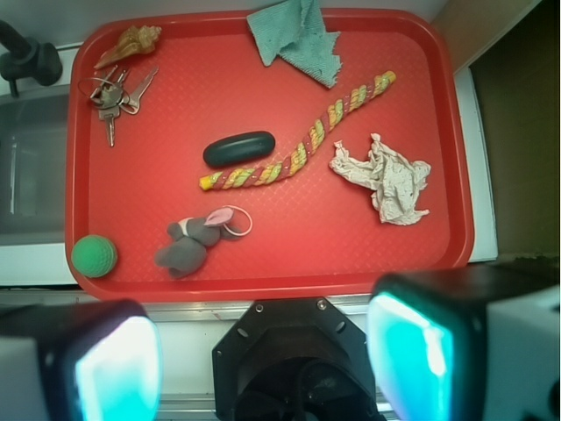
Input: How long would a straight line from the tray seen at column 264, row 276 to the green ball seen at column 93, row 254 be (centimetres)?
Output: approximately 16.2 cm
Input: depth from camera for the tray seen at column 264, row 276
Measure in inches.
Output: approximately 11.4 in
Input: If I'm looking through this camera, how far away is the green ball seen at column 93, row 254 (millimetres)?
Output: approximately 259 mm
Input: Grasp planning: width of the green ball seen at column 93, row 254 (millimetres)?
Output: approximately 40 mm
